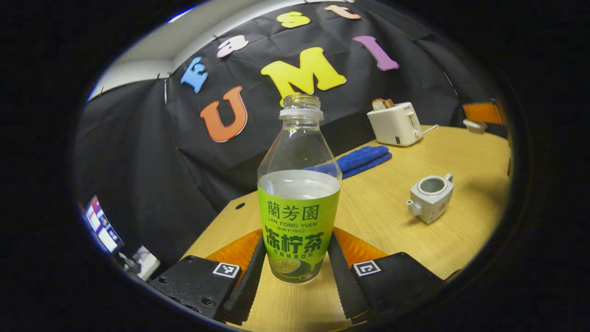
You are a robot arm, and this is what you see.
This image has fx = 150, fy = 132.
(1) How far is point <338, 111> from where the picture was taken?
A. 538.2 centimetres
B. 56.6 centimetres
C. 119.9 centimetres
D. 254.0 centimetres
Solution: B
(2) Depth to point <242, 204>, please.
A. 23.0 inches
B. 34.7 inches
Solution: A
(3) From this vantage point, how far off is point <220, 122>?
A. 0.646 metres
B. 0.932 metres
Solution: A
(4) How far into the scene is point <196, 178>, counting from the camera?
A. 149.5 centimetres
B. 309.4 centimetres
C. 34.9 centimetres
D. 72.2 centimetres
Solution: D
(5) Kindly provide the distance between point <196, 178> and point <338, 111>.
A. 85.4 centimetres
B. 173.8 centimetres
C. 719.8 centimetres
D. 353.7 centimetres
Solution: A
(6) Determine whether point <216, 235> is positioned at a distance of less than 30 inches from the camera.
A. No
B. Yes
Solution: B
